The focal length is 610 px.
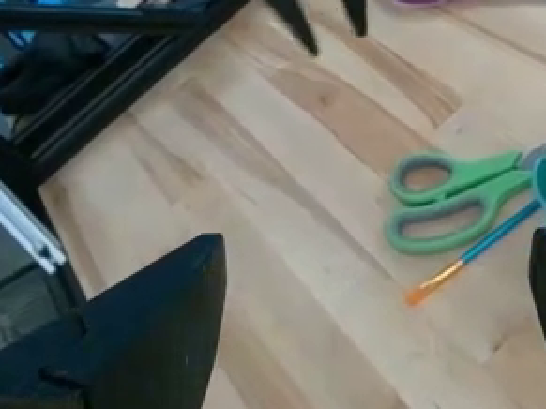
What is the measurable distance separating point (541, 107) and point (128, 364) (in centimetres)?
39.5

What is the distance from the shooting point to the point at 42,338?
7.0cm

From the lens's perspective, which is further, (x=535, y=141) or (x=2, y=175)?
(x=2, y=175)

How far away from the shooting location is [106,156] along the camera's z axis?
1.973ft

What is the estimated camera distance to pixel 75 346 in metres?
0.068

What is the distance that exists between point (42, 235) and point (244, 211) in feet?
0.628

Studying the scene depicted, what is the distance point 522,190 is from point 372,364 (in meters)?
0.144

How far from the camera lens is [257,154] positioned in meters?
0.506

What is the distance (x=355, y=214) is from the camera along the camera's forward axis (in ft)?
1.409

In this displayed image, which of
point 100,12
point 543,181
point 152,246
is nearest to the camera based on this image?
point 543,181

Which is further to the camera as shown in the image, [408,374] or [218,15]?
[218,15]

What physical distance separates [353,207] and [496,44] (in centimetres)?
16.8

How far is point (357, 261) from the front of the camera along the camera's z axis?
41.0 centimetres

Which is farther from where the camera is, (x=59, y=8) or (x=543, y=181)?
(x=59, y=8)

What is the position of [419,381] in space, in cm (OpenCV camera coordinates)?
(8.5, 10.2, 35.3)

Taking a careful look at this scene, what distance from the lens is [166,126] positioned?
0.580 m

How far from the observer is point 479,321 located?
1.154 ft

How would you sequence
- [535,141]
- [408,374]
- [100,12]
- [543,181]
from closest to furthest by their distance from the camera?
[543,181]
[408,374]
[535,141]
[100,12]

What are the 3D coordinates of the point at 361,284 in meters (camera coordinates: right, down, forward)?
(0.059, 0.052, 0.401)

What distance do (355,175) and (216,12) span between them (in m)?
0.267

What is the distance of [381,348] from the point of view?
1.223 ft

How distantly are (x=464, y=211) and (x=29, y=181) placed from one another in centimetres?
42.5

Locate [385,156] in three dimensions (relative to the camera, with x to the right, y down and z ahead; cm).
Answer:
(8.4, -3.5, 44.2)
